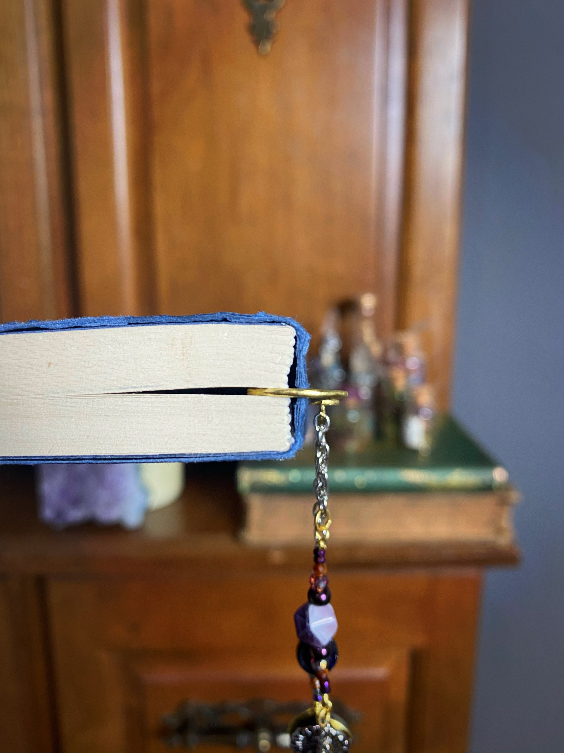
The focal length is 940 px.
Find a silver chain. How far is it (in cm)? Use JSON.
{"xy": [322, 469], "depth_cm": 33.3}
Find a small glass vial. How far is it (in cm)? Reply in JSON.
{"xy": [419, 419], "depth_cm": 59.5}
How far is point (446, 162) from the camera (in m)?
0.645
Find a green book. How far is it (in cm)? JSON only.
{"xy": [383, 467], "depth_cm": 56.0}
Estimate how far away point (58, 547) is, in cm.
56.9
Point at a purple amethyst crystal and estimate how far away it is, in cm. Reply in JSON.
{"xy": [91, 494], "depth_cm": 57.3}
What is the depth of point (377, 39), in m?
0.626
